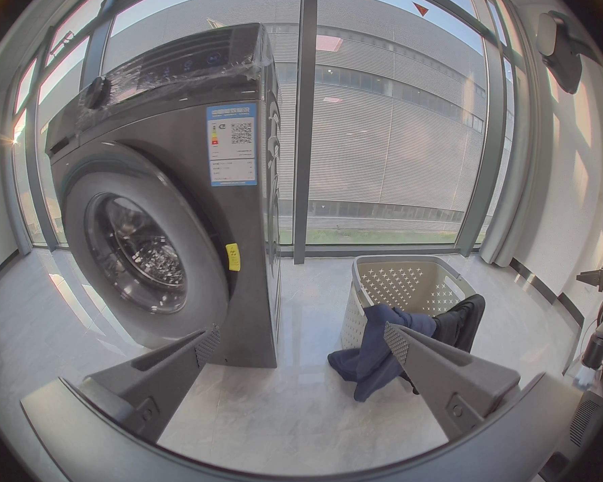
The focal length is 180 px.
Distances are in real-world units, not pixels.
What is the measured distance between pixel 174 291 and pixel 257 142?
0.415 metres

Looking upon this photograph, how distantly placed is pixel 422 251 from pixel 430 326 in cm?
110.6

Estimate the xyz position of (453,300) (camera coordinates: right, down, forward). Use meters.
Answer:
(0.514, 0.201, 0.464)

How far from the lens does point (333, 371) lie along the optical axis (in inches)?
20.58

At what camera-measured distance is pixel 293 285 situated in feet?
3.016

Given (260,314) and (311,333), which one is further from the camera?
(311,333)

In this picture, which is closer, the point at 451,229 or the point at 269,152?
the point at 269,152

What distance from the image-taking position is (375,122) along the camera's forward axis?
85.3 centimetres

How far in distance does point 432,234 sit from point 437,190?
1.232 feet

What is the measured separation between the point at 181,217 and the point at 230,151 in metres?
0.110

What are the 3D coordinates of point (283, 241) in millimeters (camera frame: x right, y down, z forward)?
(-116, 4, 1151)

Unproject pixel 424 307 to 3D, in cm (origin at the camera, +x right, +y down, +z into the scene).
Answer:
(49.4, 26.9, 59.7)

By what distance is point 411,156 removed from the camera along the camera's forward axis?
0.958 meters

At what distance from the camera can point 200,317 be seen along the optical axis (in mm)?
307

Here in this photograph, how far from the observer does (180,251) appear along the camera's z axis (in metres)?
0.248

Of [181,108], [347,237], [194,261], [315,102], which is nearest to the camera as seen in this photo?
[181,108]

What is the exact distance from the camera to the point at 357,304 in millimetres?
452

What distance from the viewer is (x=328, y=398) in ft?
1.441

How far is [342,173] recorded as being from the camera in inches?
39.20

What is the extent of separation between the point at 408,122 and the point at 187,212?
1.247 metres

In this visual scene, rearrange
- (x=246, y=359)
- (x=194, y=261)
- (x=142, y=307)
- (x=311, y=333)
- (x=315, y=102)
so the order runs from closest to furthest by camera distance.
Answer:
(x=194, y=261) → (x=142, y=307) → (x=246, y=359) → (x=311, y=333) → (x=315, y=102)

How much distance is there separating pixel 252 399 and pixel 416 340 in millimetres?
607

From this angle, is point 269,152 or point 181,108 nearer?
point 181,108
